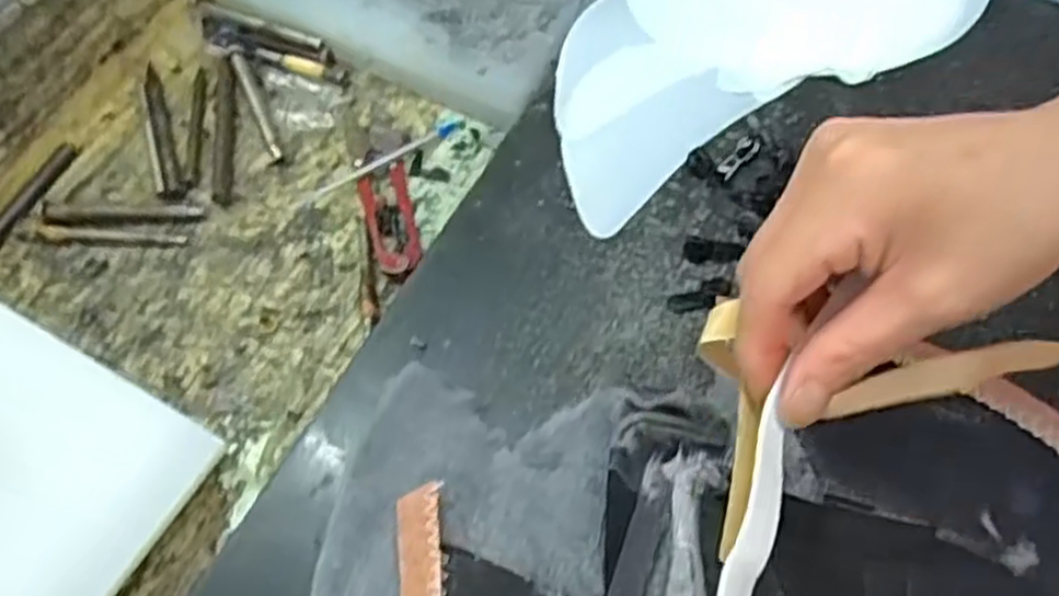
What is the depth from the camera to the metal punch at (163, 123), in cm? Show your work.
Edges: (146, 66), (172, 200)
Physical span parallel to the image plane ~ 7.2 cm
Apparent span = sqrt((172 - 146)**2 + (200 - 66)**2) = 136 px
Focal length ~ 840 px
Depth = focal length * physical span / apparent span = 840 * 7.2 / 136 = 44.5 cm
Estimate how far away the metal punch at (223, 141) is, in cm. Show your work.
Edges: (227, 57), (220, 206)
Physical span parallel to the image plane ~ 7.9 cm
Apparent span = sqrt((227 - 220)**2 + (206 - 57)**2) = 149 px
Depth = focal length * physical span / apparent span = 840 * 7.9 / 149 = 44.5 cm
